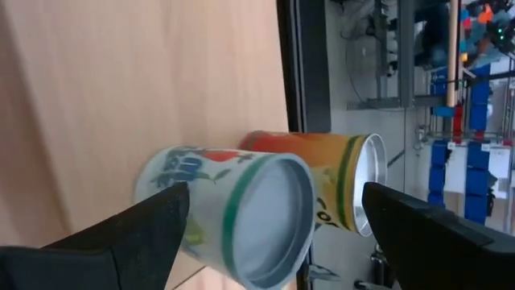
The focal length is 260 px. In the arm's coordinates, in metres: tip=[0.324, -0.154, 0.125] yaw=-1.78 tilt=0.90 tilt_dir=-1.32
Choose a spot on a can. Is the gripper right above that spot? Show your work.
Can: pixel (251, 222)
Going straight down, the gripper lands at: (259, 188)
Offset right in the image ≈ 0.002 m
Offset up in the image ≈ -0.017 m
Image right, in the arm's axes = (cos(yaw), sin(yaw)) = (cos(-1.78), sin(-1.78)) = (-0.208, -0.978)
Image up, in the arm's axes = (-sin(yaw), cos(yaw)) = (0.978, -0.208)
Move = offset right × image right + offset up × image up = 0.002 × (-0.208, -0.978) + (-0.017) × (0.978, -0.208) = (-0.017, 0.002) m
Target = tip + move = (0.324, -0.154) + (-0.017, 0.002) = (0.307, -0.152) m
Distance to move = √((-0.017)² + 0.002²) = 0.017 m
Lined up (within 0.02 m)? 0.017 < 0.02, so yes
